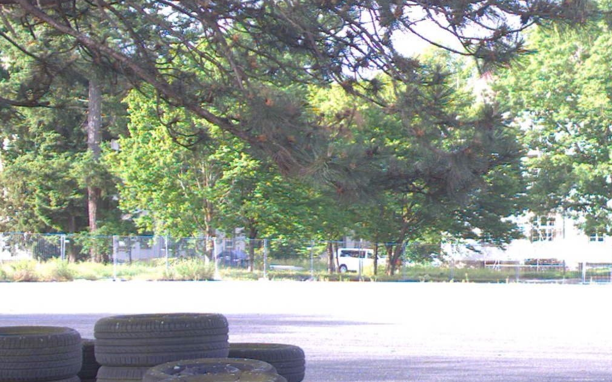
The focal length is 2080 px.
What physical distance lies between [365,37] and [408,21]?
1.06 ft

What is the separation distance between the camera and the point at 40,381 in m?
10.9

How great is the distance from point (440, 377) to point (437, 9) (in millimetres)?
13426

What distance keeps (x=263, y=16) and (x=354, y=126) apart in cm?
71

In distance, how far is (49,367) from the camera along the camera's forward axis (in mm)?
10943

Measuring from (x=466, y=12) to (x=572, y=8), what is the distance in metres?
0.91

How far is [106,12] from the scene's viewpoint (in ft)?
33.8

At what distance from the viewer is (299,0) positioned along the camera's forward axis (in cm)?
1001

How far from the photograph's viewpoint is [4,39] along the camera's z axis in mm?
10844

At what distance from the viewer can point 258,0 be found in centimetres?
1014

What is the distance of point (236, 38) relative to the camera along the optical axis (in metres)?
10.1

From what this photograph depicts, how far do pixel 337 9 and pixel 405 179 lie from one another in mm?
1115

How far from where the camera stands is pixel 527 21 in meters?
9.73

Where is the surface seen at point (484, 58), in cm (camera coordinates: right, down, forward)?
(87, -64, 1012)

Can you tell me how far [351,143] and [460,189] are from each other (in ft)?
3.33

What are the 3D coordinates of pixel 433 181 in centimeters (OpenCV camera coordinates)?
(64, -5, 1048)

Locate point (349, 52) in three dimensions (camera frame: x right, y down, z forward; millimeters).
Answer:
(218, -693, 10469)

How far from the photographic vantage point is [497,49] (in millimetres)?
9653
